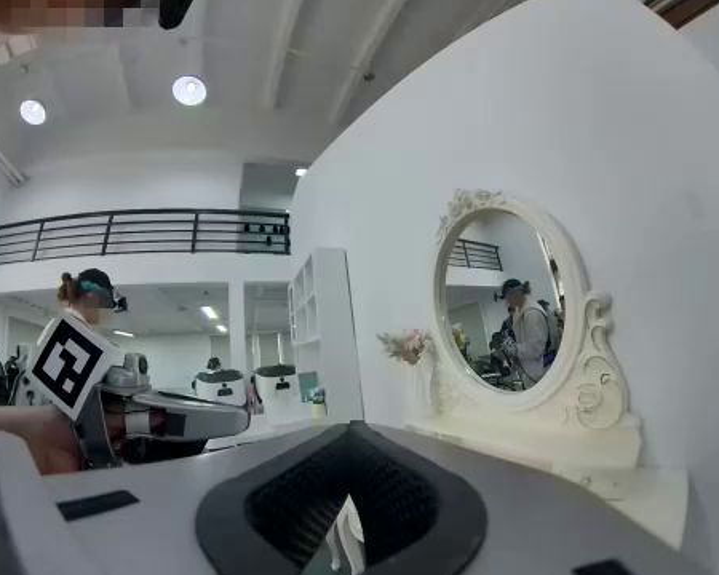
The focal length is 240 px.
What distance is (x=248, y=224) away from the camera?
3.647m

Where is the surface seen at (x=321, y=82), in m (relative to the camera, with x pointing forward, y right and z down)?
(3.776, -0.666, -3.864)

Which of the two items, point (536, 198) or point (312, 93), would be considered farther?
point (312, 93)

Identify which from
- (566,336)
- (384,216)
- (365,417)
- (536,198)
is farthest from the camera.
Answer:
(365,417)

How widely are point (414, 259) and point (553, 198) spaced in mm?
589

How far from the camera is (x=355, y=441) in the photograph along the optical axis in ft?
0.301

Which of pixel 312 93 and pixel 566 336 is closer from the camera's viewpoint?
pixel 566 336

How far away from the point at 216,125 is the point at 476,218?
506.8 centimetres

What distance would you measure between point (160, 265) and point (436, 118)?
377.5 centimetres

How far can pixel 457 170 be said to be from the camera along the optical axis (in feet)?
2.585

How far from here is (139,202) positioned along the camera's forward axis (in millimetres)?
3002

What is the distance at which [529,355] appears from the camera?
0.594m

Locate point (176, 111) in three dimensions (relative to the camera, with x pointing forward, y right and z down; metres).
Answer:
(3.365, -3.421, -3.441)

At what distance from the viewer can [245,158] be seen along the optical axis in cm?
392.0

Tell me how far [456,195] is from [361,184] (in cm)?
84.3

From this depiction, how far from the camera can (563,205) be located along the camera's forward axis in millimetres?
483

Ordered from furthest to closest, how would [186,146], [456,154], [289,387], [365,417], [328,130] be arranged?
[328,130], [186,146], [289,387], [365,417], [456,154]

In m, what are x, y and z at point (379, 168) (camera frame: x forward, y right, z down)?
(1.287, 0.114, -0.668)

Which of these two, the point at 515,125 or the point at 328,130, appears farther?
the point at 328,130

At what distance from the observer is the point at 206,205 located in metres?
3.516

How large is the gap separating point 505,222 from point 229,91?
5271 mm

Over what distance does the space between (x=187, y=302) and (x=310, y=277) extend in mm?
3285

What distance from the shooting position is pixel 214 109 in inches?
145.11
